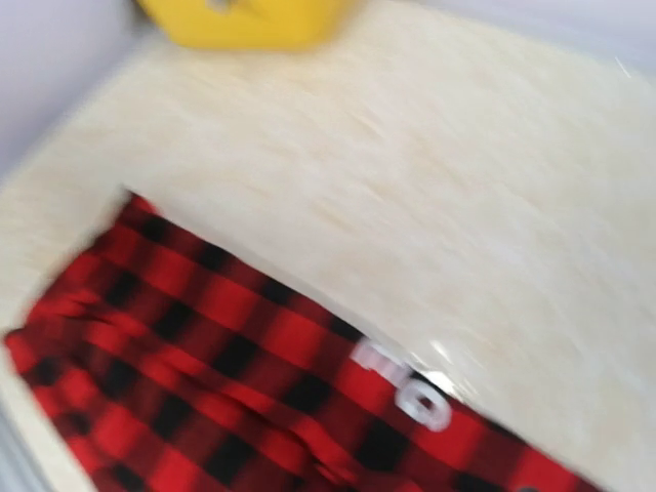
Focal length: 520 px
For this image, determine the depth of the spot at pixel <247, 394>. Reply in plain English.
In this image, the depth of the spot at pixel <247, 394> is roughly 41.7 centimetres.

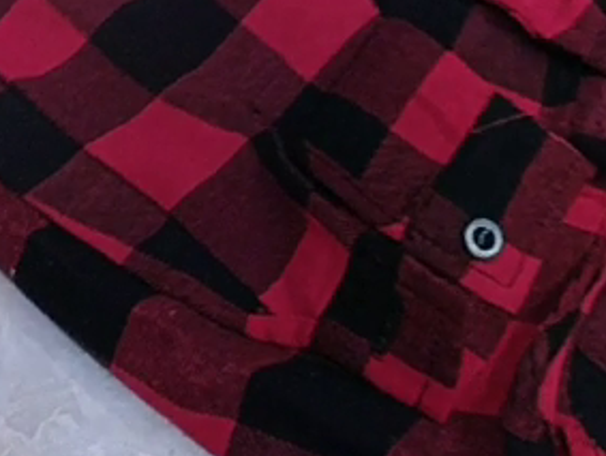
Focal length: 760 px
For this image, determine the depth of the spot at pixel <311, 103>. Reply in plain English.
In this image, the depth of the spot at pixel <311, 103> is roughly 23.2 centimetres.

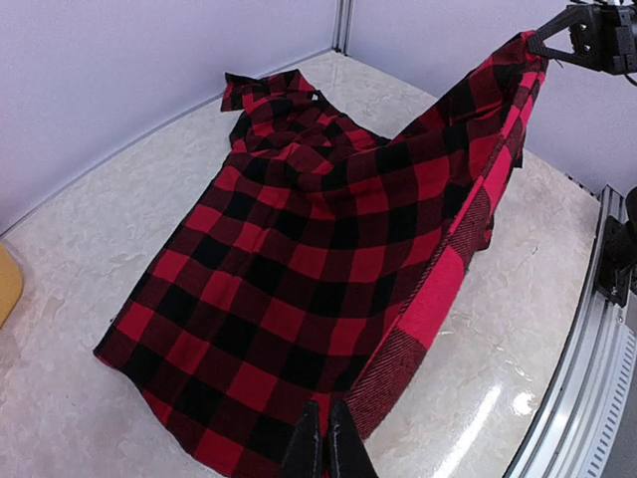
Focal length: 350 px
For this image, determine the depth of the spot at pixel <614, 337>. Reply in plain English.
In this image, the depth of the spot at pixel <614, 337> is roughly 36.2 centimetres.

